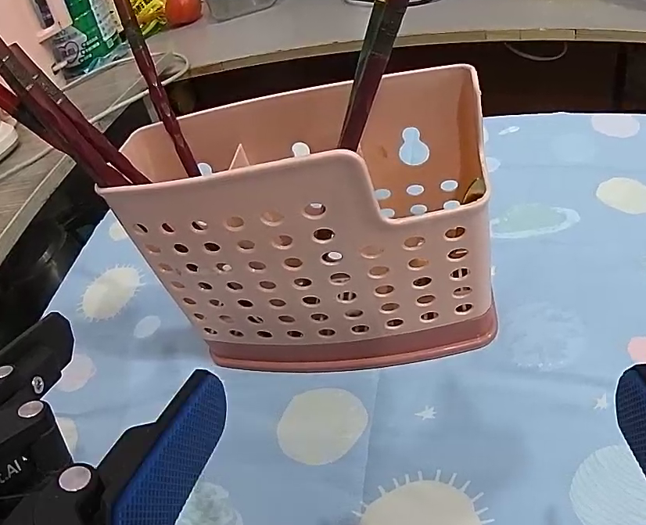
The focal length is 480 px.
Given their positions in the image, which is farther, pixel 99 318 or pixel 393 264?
pixel 99 318

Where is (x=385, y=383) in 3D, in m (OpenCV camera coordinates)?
(0.034, 0.069, 0.267)

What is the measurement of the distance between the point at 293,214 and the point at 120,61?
64.3 centimetres

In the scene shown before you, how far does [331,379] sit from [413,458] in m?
0.070

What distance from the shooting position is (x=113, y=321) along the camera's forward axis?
1.202 feet

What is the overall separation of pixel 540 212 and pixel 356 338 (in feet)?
0.556

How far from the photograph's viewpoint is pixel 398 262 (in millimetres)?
221

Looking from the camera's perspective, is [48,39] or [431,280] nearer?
[431,280]

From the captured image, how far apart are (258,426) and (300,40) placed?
0.520m

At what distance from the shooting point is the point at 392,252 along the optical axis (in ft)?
0.710

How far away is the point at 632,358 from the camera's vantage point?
22.6 centimetres

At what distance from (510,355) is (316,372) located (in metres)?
0.114

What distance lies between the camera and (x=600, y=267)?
0.276m

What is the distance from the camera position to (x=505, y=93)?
26.66 inches

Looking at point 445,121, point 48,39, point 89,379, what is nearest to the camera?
point 445,121

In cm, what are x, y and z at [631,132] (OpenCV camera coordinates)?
(27.5, -11.8, 36.3)

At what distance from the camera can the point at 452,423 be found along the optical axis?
9.35 inches

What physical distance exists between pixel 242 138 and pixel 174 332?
15.9cm

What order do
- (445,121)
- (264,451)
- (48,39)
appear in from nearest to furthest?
(445,121)
(264,451)
(48,39)

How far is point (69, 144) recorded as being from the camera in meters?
0.201

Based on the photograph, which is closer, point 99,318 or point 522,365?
point 522,365

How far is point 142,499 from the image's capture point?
7.8 cm

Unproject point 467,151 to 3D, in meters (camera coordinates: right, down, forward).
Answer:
(0.071, -0.055, 0.229)
